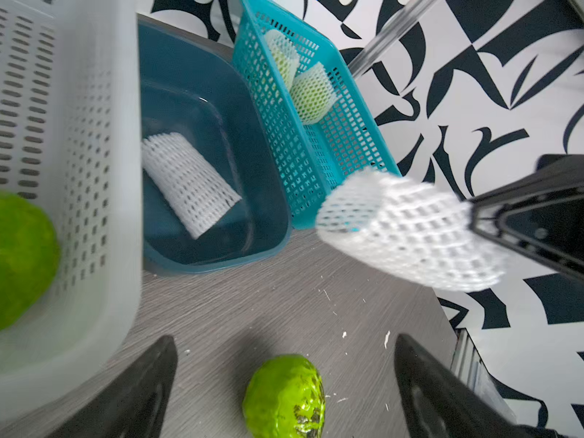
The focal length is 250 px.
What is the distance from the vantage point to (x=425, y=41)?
60.7 cm

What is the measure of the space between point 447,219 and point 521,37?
63.6 centimetres

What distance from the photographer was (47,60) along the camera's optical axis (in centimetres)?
21.6

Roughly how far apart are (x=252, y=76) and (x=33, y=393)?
353 millimetres

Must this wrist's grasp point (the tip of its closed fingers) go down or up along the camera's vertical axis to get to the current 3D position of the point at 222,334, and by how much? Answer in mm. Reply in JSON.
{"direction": "down", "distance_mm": 60}

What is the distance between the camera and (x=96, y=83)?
16.9 cm

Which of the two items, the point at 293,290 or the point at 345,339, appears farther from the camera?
the point at 345,339

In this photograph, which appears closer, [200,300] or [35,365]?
[35,365]

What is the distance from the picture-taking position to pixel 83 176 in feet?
0.527

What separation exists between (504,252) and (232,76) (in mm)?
312

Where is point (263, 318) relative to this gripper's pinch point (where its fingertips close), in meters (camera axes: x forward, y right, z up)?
(0.186, -0.029, -0.059)

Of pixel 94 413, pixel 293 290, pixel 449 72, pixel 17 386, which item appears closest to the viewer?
pixel 94 413

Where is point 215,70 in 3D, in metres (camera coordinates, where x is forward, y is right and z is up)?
(0.295, -0.096, 0.173)

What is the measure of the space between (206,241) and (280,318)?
0.125m

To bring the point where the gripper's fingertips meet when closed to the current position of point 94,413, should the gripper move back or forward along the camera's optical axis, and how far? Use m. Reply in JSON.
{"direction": "back", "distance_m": 0.038}

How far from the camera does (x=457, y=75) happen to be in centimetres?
58.3

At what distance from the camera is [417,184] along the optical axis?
0.129 meters

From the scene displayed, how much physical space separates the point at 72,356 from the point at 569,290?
2.656ft

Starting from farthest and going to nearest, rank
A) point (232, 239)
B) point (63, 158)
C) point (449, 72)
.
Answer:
point (449, 72)
point (232, 239)
point (63, 158)

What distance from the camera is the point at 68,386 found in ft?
0.315

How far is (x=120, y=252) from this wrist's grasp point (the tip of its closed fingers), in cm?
9.2

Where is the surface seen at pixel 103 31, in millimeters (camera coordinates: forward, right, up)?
(171, -141, 131)

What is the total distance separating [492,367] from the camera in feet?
2.175

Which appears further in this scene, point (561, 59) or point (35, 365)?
point (561, 59)

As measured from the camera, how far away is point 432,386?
7.5cm

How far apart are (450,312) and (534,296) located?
0.178 m

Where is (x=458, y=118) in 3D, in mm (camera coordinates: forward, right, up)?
(596, 394, 224)
